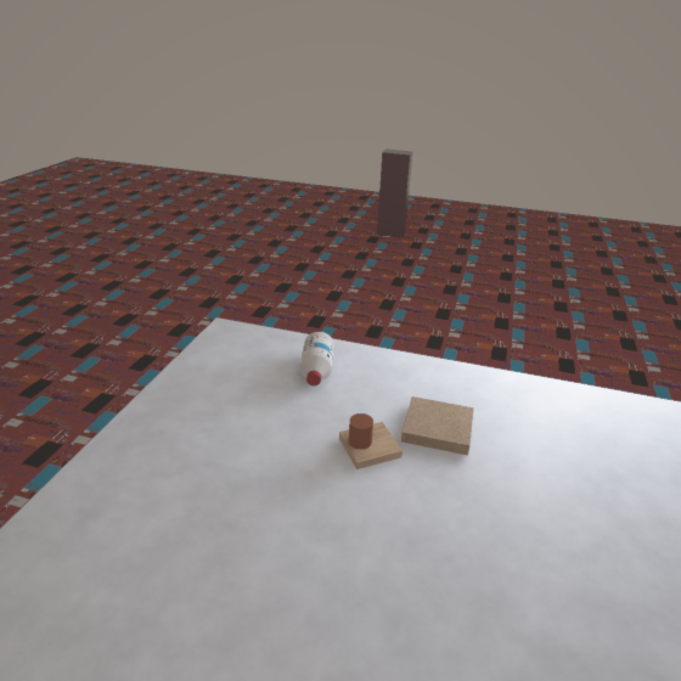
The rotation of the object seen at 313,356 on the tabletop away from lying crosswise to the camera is 87°.
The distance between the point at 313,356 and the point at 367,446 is 24.5 cm.
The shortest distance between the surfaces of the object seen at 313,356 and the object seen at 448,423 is 17.8 cm.
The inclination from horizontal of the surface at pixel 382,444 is 0°.
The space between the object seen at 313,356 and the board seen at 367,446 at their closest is 14.0 cm.
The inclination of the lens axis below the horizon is 32°.
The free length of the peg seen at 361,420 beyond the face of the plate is 4.8 cm.
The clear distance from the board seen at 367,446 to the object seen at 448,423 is 1.7 cm.
